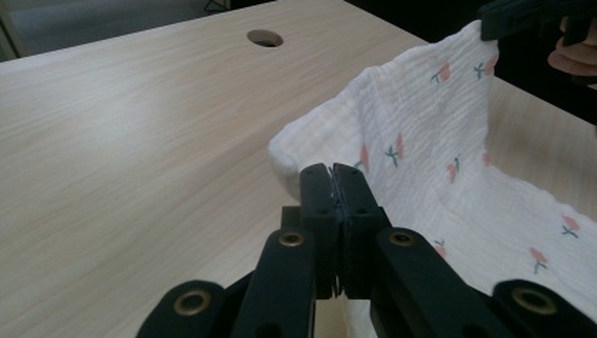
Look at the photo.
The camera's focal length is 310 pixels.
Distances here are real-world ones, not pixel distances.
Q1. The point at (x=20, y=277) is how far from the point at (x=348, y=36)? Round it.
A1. The distance is about 46 cm.

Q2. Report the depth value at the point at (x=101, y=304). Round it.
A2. It's roughly 17 cm from the lens.

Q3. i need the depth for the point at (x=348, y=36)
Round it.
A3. Looks like 47 cm.

